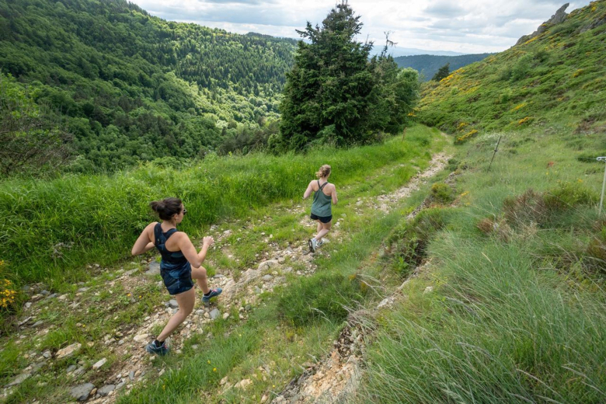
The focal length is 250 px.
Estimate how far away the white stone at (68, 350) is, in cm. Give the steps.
Edges: (55, 356), (81, 345)
Actual size ≈ 36.4 cm
Size in pixels = √((81 − 55)² + (356 − 345)²) = 28 px
Depth = focal length × actual size / size in pixels = 250 × 36.4 / 28 = 325.0 cm
